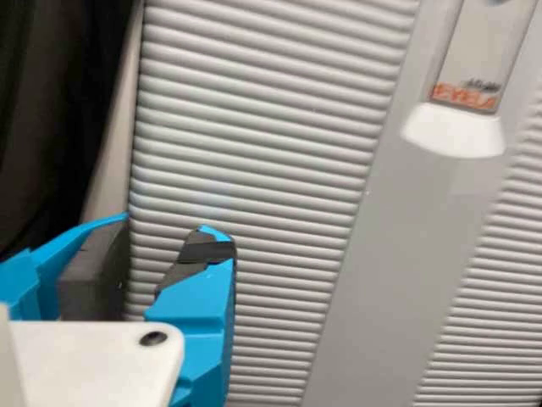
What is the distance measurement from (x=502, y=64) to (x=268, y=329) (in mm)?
192

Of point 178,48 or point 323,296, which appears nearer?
point 178,48

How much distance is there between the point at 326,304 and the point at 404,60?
140 mm

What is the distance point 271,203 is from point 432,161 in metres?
0.089

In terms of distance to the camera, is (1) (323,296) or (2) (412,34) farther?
(1) (323,296)

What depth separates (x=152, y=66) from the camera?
0.561ft

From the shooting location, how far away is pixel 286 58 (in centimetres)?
17.7

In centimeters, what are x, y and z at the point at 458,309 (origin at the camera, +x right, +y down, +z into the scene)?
(12.2, 7.0, 24.6)

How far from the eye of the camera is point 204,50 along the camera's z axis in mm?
171

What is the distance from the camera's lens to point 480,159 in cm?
20.9

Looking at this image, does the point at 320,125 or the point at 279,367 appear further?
the point at 279,367

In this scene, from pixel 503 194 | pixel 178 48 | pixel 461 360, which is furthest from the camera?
pixel 461 360

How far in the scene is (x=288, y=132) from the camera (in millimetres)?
189

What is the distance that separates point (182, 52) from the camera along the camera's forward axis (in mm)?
170

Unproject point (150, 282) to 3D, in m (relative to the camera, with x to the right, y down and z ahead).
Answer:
(-0.064, 0.044, 0.207)

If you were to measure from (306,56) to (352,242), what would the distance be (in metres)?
0.102

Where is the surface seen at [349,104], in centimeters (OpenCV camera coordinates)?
(4.0, -4.8, 18.8)

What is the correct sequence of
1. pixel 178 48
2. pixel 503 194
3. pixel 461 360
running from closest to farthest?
1. pixel 178 48
2. pixel 503 194
3. pixel 461 360

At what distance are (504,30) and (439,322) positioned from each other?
0.172 m

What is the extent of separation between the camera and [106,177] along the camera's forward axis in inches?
7.46

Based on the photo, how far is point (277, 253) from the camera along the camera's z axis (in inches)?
8.32

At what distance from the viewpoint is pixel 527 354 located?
275 mm
